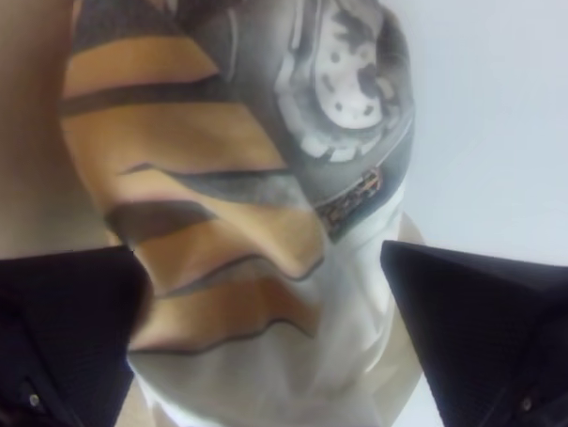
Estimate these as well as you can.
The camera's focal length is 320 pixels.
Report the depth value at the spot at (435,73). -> approximately 15.0 inches
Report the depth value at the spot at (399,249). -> approximately 3.7 inches
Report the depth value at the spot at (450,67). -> approximately 14.4 inches
